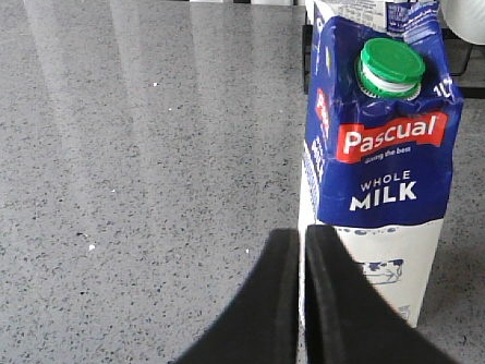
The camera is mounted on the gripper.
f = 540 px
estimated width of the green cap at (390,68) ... 28 millimeters
